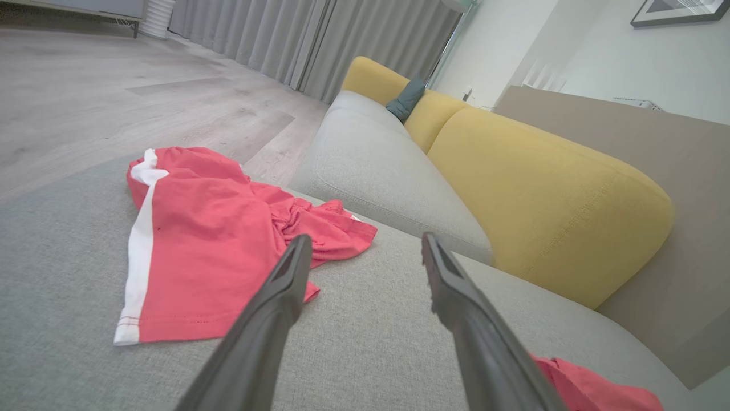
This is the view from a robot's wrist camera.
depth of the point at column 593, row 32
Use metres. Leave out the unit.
1.549
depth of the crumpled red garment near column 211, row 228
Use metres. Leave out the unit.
0.258
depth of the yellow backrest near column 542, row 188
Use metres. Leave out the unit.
0.745
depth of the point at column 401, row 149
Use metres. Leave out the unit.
1.147
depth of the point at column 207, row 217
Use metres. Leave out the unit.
0.263
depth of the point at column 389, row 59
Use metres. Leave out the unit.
3.360
